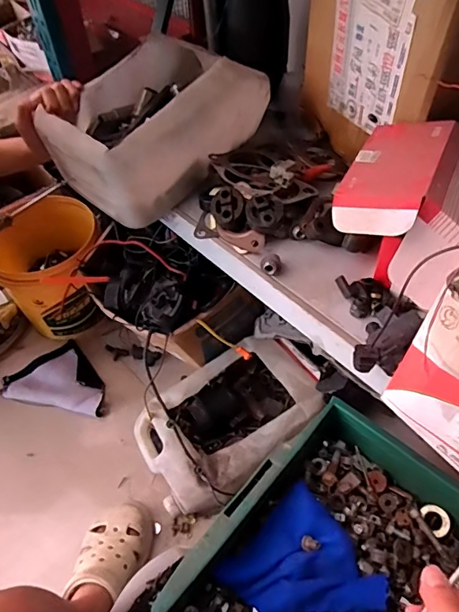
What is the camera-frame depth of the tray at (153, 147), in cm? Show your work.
Edge pixels: (75, 192), (259, 71)
True size across the line of sight ≈ 36.0 cm
Size in pixels = √((259 - 75)² + (192 - 71)²) = 220 px
Focal length ≈ 460 px
Depth = focal length × true size / size in pixels = 460 × 36.0 / 220 = 75.3 cm
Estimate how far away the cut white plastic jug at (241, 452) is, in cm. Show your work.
Edge pixels: (165, 509), (307, 372)
True size across the line of sight ≈ 39.3 cm
Size in pixels = √((307 - 165)² + (509 - 372)²) = 197 px
Depth = focal length × true size / size in pixels = 460 × 39.3 / 197 = 91.8 cm
